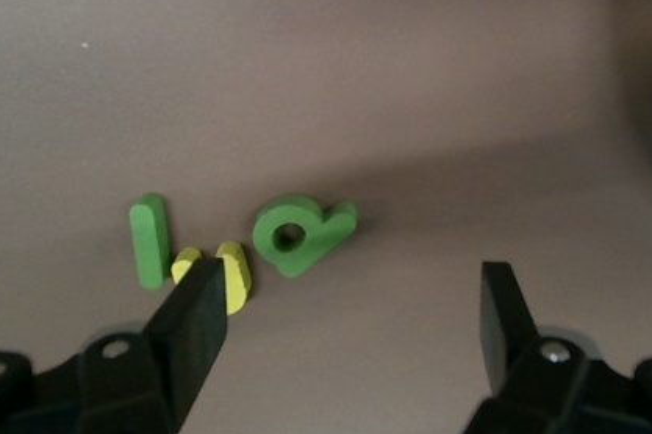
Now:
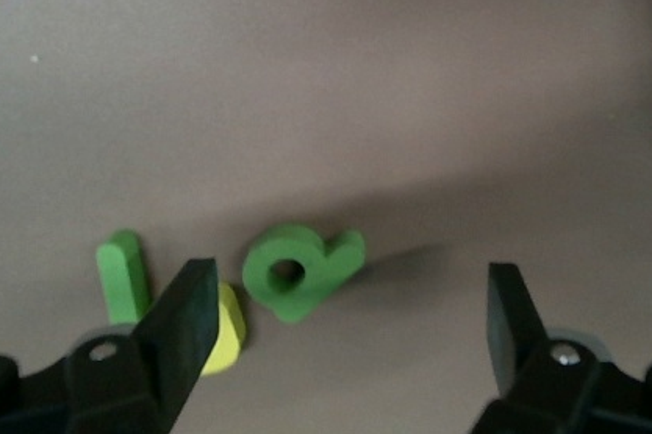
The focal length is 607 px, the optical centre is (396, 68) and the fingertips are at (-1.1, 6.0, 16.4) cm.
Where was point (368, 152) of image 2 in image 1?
[363, 133]
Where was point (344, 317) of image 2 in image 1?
[338, 273]
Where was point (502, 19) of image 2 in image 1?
[482, 18]
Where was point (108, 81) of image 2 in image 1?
[146, 67]
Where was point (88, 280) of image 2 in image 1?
[120, 234]
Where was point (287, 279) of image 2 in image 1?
[290, 239]
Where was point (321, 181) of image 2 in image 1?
[322, 156]
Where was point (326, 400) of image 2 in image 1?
[318, 344]
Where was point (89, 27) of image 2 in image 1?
[133, 20]
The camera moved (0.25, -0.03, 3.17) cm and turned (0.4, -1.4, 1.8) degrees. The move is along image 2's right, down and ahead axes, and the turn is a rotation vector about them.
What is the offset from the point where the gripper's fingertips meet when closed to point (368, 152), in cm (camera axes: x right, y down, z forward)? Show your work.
Same point in image 1: (363, 133)
Lens distortion: small
With the camera's turn undone = (363, 133) rotated by (-0.4, 1.4, -1.8) degrees = (380, 138)
Disparity in y = 138 - 152 = -14 px
Pixels from centre = 138 - 68 = 70 px
Depth = (focal length * move down - pixels from centre * move ahead) / disparity = (607 * (-0.03) - 70 * 3.17) / (-14) = (-18.21 - 221.9) / (-14) = -240.11 / (-14) = 17.2 cm
Right of the camera = (x - centre x) * depth / focal length = (368 - 396) * 17.2 / 607 = -0.8 cm
Down from the camera = (y - centre y) * depth / focal length = (152 - 68) * 17.2 / 607 = 2.4 cm
Offset = (right, down, depth) - fingertips = (-0.8, 2.4, 17.2) - (-1.1, 6.0, 16.4) = (0.3, -3.6, 0.8) cm
Would the fingertips close on that exact spot? no
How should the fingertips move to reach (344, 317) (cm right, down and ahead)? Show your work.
Same point in image 1: (338, 273)
Lens distortion: small
With the camera's turn undone = (338, 273) rotated by (-0.4, 1.4, -1.8) degrees = (359, 279)
Disparity in y = 279 - 317 = -38 px
Pixels from centre = 279 - 68 = 211 px
Depth = (focal length * move down - pixels from centre * move ahead) / disparity = (607 * (-0.03) - 211 * 3.17) / (-38) = (-18.21 - 668.87) / (-38) = -687.08 / (-38) = 18.1 cm
Right of the camera = (x - centre x) * depth / focal length = (344 - 396) * 18.1 / 607 = -1.6 cm
Down from the camera = (y - centre y) * depth / focal length = (317 - 68) * 18.1 / 607 = 7.4 cm
Offset = (right, down, depth) - fingertips = (-1.6, 7.4, 18.1) - (-1.1, 6.0, 16.4) = (-0.5, 1.4, 1.7) cm
Would the fingertips close on that exact spot? no
